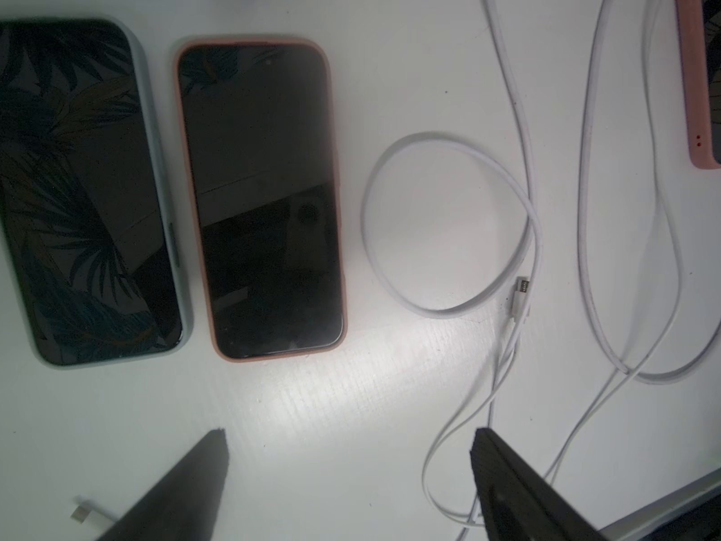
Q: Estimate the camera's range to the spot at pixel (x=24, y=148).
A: Maybe 5 in.
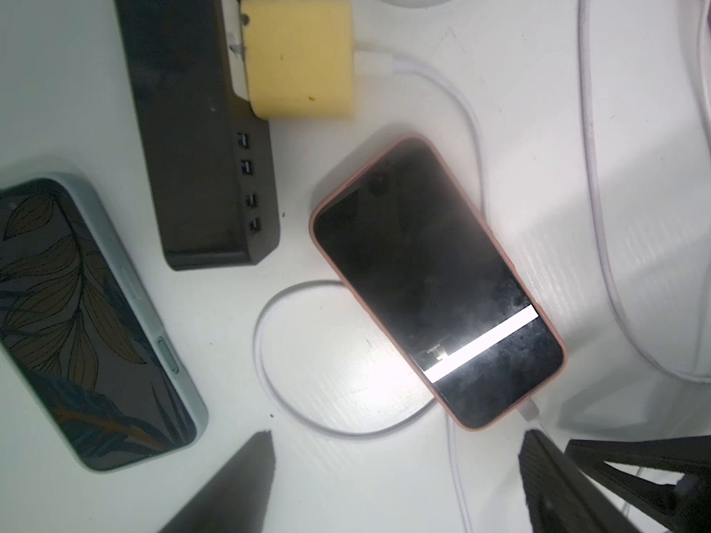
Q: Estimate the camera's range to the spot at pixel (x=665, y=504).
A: Maybe 7 in.
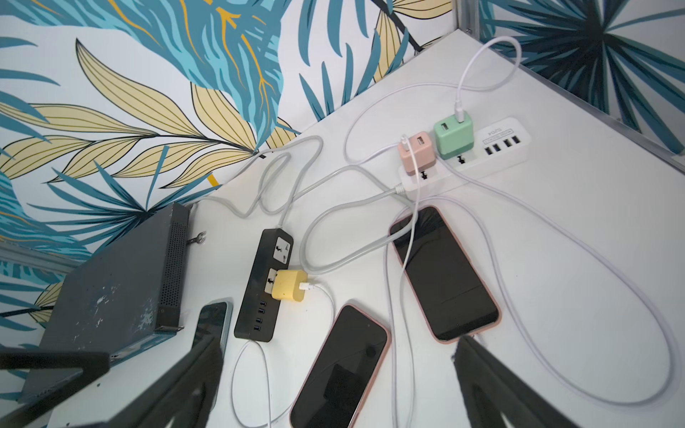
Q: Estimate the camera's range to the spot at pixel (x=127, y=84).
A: Maybe 18 in.
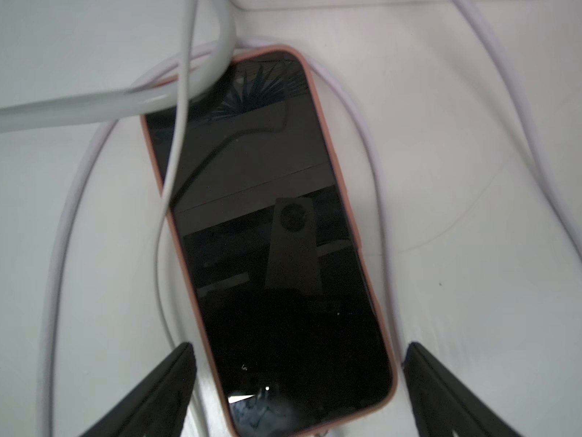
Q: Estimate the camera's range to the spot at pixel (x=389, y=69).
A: Maybe 5 in.
